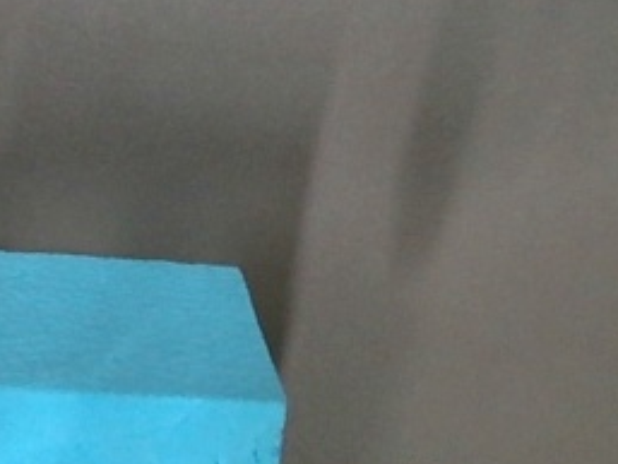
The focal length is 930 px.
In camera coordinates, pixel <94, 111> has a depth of 181 millimetres.
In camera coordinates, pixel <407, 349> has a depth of 210 millimetres.
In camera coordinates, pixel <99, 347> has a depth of 152 millimetres.
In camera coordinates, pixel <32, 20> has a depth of 174 millimetres.
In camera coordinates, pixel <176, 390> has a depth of 142 millimetres.
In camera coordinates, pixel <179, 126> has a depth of 186 millimetres.
